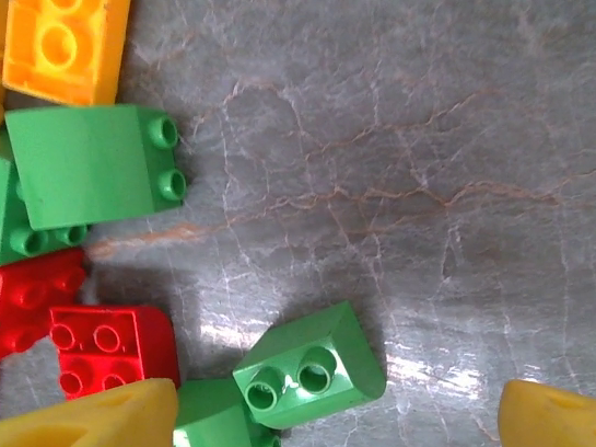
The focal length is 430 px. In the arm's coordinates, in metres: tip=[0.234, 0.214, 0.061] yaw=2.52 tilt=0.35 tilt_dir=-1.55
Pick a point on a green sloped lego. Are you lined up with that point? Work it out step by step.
Green sloped lego: pixel (310, 365)
Spot straight below the gripper: (361, 346)
Error right in the picture ≈ -0.011 m
Error up in the picture ≈ 0.000 m
Picture right, in the arm's axes = (cos(yaw), sin(yaw)) = (cos(2.52), sin(2.52)) = (-0.813, 0.582)
Picture up, in the arm's axes = (-sin(yaw), cos(yaw)) = (-0.582, -0.813)
Move = error right × picture right + error up × picture up = -0.011 × (-0.813, 0.582) + 0.000 × (-0.582, -0.813) = (0.009, -0.006) m
Target = tip + move = (0.234, 0.214) + (0.009, -0.006) = (0.243, 0.208) m
Length of the move = √(0.009² + (-0.006)²) = 0.011 m
Lined up (within 0.02 m)? 0.011 < 0.02, so yes
